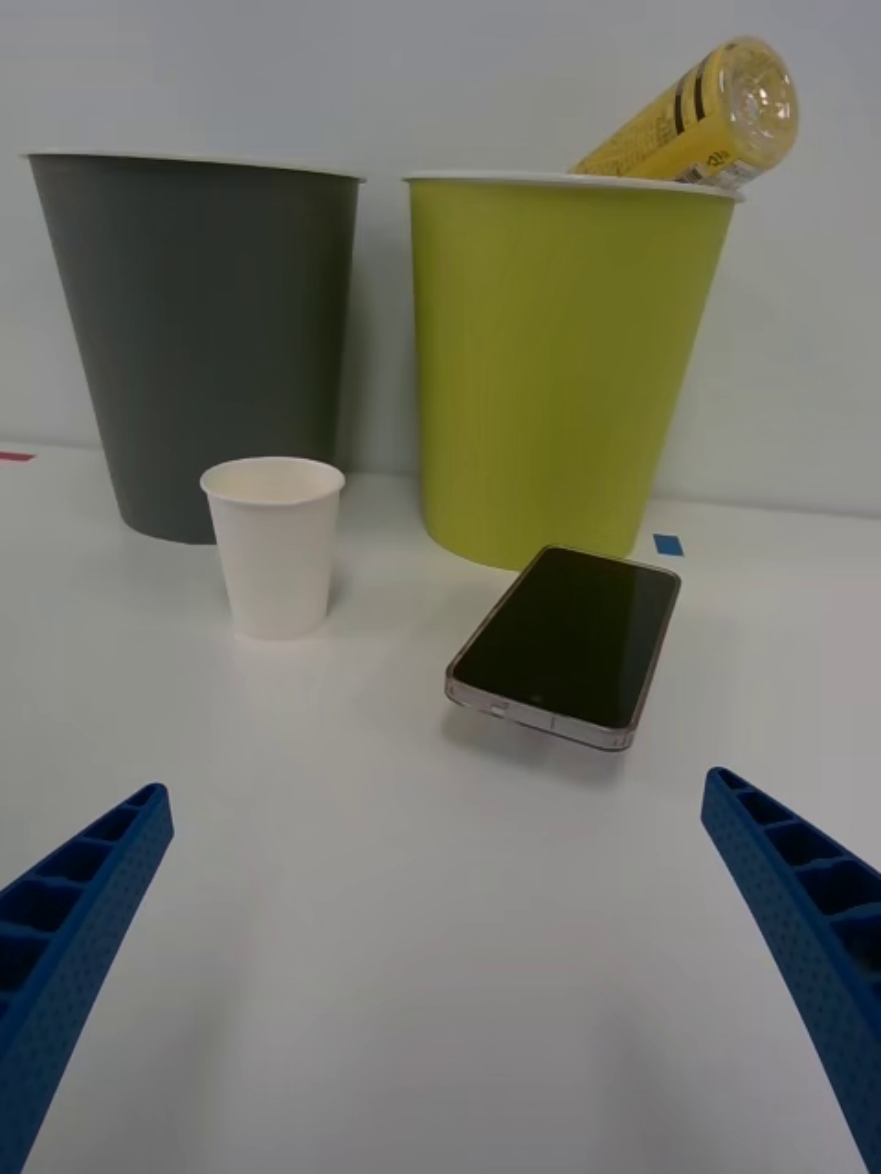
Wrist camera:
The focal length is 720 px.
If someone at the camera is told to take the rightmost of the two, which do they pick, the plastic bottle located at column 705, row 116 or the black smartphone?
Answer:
The plastic bottle
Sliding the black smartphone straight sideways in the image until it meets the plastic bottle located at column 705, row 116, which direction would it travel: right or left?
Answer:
Right
